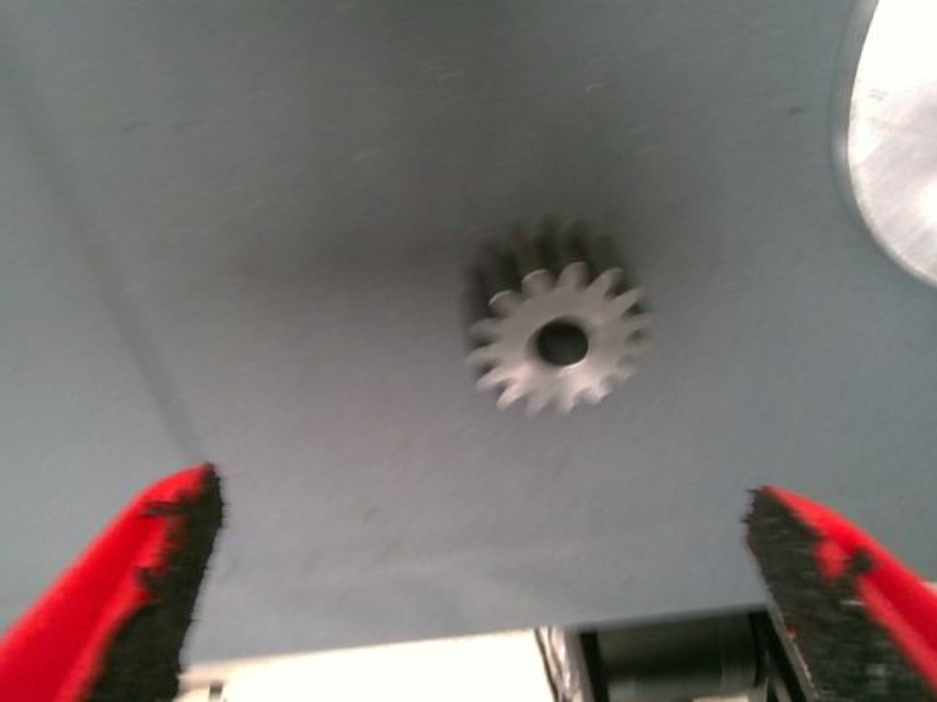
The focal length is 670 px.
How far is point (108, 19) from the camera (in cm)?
12.9
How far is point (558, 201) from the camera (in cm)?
15.7
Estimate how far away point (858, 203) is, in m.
0.155
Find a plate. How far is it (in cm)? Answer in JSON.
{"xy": [915, 129], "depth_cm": 14.4}
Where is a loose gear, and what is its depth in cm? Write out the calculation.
Location: (556, 340)
Edges: (489, 312), (640, 352)
Size in pixels = √((640 − 489)² + (352 − 312)²) = 156 px
Physical size ≈ 3.7 cm
Depth = focal length × physical size ÷ size in pixels = 670 × 3.7 ÷ 156 = 15.9 cm
